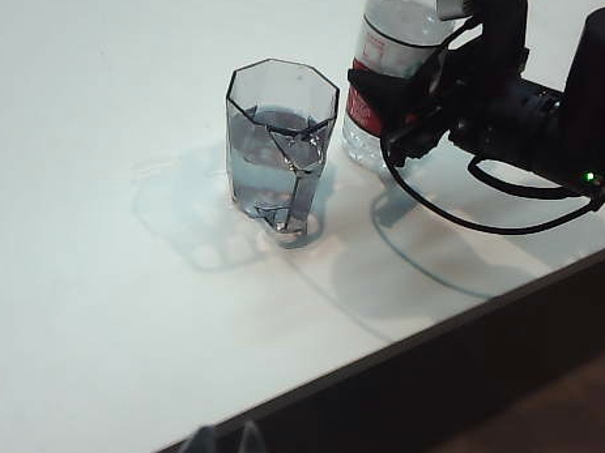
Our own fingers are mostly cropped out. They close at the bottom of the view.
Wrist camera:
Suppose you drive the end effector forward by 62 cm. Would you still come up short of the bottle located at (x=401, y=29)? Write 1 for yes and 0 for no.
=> 0
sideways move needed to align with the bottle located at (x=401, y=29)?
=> Right: 8.7 cm.
